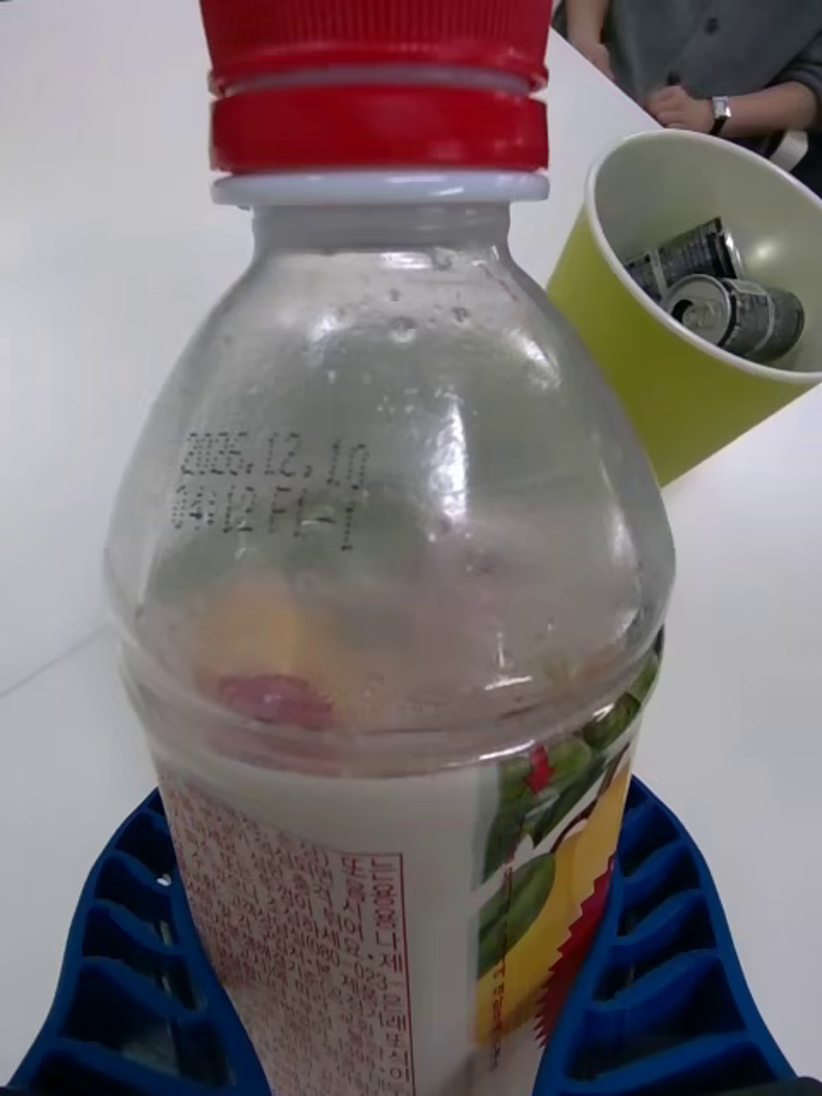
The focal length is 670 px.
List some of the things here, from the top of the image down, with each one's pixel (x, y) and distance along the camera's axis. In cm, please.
wristwatch: [721, 108], 123.1 cm
black can: [708, 249], 47.3 cm
black can: [757, 322], 44.0 cm
yellow-green bucket: [685, 398], 40.4 cm

